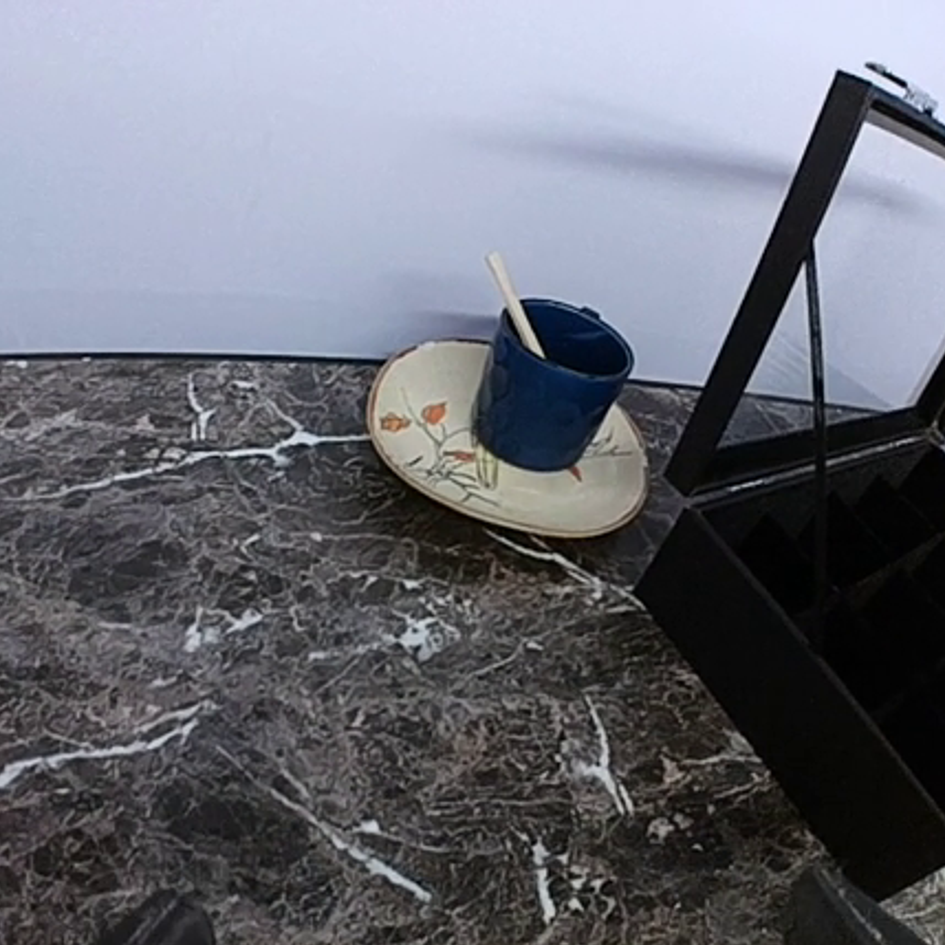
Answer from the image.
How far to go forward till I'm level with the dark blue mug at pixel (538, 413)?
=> Approx. 0.390 metres
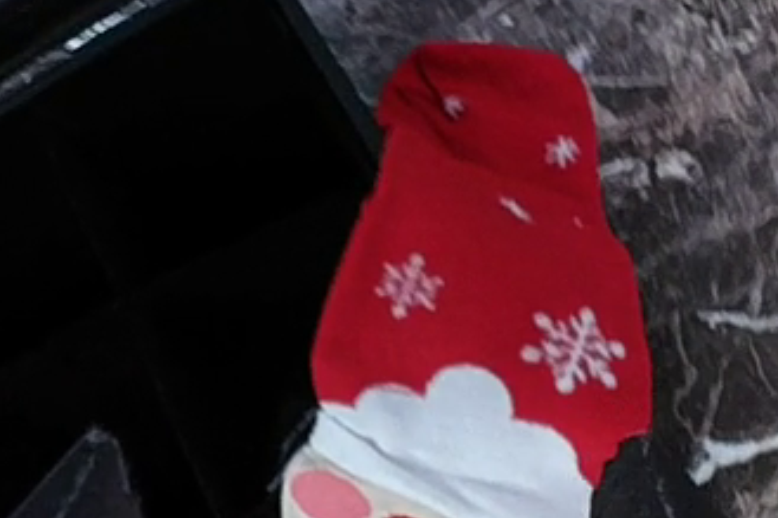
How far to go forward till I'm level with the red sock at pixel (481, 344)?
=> Approx. 0.084 metres
